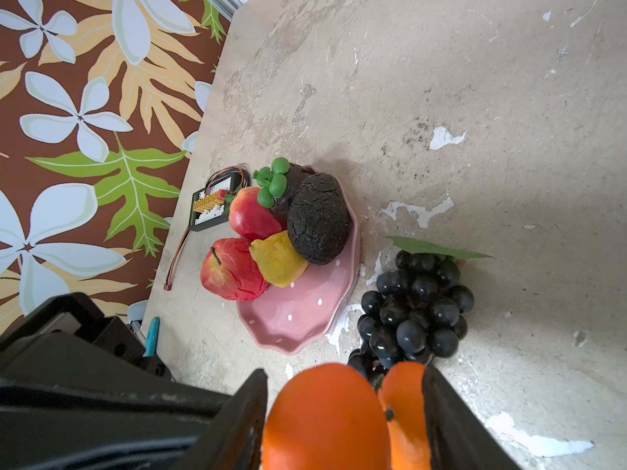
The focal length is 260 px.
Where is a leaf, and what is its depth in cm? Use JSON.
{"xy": [409, 242], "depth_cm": 21.4}
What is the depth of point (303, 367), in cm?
28.1
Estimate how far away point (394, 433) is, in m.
0.096
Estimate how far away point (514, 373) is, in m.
0.175
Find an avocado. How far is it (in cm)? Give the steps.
Pixel: (320, 222)
Opposite edges: (304, 180), (331, 261)
Size in the image = √((331 - 304)² + (261 - 180)²) = 85 px
Physical size ≈ 7.4 cm
Distance = focal length × physical size / size in the image = 260 × 7.4 / 85 = 22.6 cm
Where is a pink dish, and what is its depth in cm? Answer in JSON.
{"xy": [289, 317], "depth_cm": 29.5}
